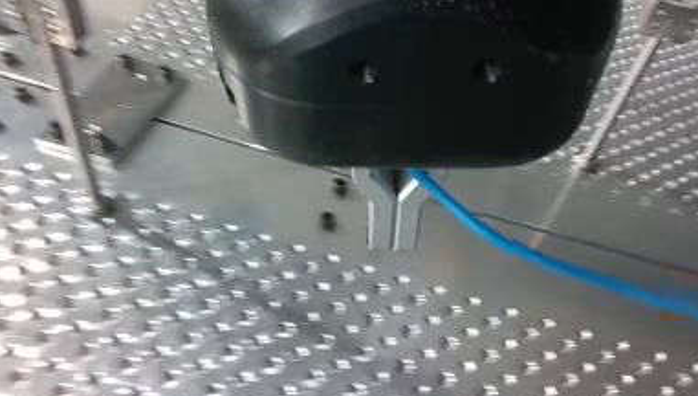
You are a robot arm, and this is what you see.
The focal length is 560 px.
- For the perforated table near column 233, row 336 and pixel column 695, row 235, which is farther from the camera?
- Pixel column 695, row 235.
